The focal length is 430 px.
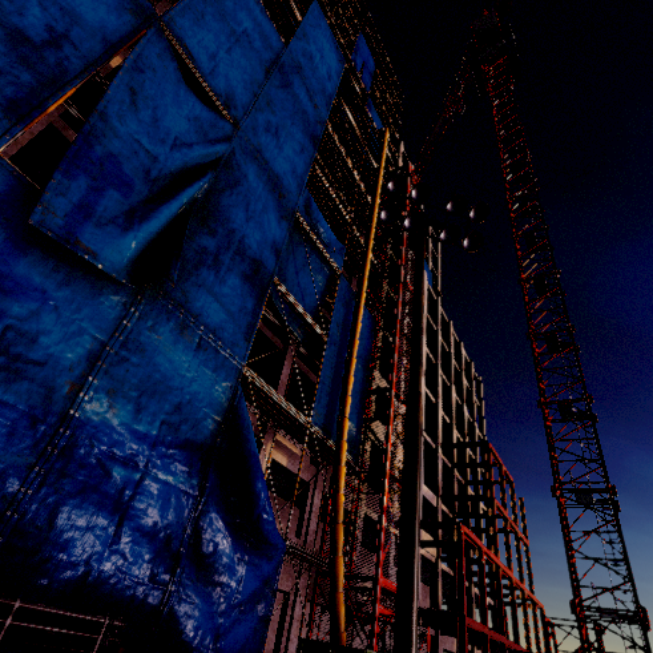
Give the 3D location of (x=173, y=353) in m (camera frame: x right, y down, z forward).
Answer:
(-4.00, 0.68, 11.21)

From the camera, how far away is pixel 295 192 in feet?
60.6

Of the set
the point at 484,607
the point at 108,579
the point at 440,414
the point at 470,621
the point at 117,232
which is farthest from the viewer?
the point at 440,414

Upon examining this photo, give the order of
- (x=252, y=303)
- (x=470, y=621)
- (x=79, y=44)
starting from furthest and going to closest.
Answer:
(x=470, y=621) → (x=252, y=303) → (x=79, y=44)

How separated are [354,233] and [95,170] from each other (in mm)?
15250

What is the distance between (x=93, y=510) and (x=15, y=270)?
16.4 feet

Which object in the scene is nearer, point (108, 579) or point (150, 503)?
point (108, 579)

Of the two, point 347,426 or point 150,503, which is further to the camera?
point 347,426

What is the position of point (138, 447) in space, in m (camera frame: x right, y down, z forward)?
(-4.29, 2.75, 9.88)

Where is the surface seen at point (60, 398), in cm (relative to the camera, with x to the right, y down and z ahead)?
(-532, 142, 861)

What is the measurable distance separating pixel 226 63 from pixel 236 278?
8.63 metres

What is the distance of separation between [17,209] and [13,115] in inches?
82.3

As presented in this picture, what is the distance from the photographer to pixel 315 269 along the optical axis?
19.6m

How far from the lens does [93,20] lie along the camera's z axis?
11.0 meters

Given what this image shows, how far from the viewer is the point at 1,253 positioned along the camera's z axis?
26.8ft

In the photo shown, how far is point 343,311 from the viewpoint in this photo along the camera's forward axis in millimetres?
20245

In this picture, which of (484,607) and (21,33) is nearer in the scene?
(21,33)

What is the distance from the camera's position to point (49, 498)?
8142 millimetres

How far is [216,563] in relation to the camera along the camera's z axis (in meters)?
11.0

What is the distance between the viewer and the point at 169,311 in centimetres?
1135

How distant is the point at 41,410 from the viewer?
326 inches

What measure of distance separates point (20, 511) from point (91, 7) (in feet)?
39.8

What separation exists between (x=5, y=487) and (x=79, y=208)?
5618 millimetres
